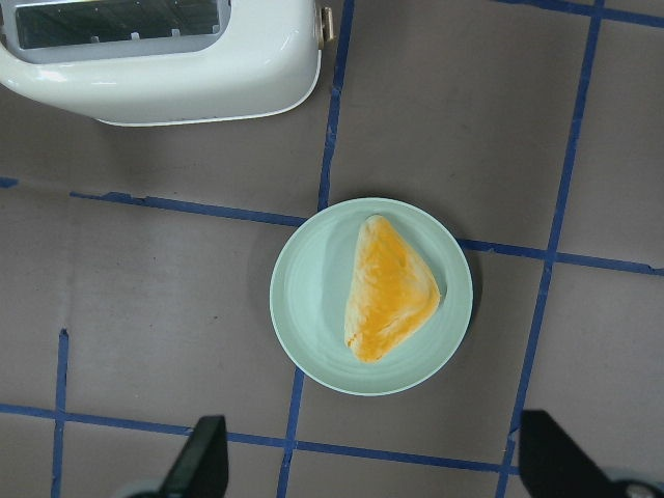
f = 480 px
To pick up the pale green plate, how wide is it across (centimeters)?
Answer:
20.1 cm
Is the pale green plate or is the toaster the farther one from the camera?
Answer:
the pale green plate
